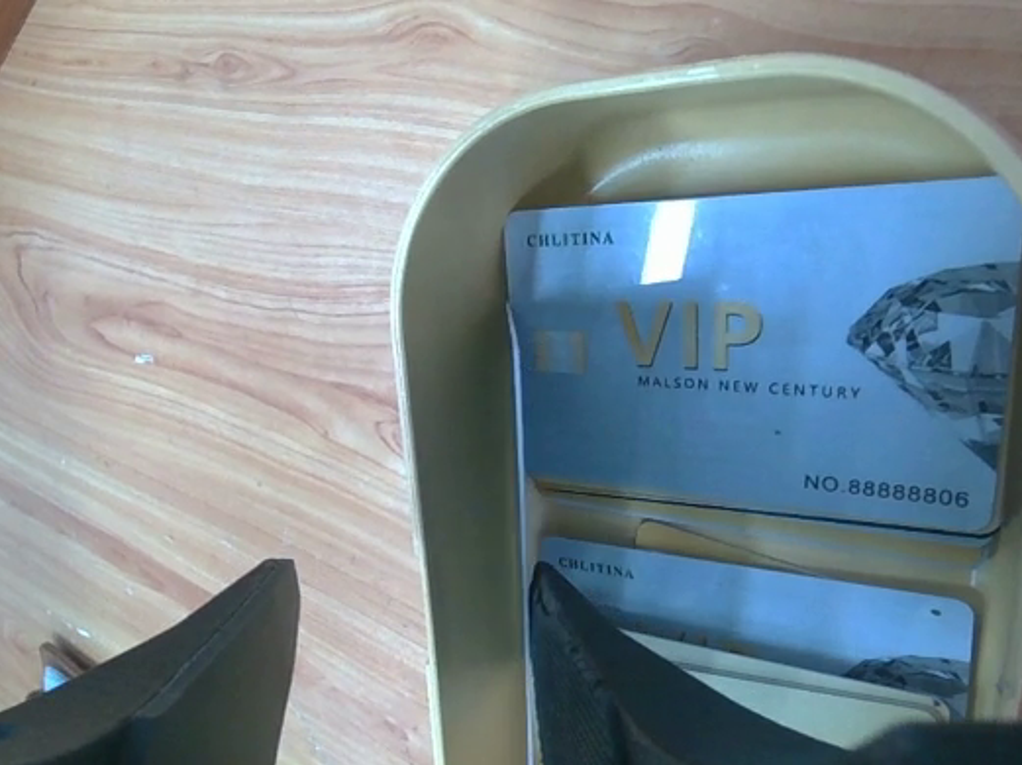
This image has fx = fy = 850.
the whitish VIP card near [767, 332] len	8 cm
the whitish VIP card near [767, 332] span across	5 cm
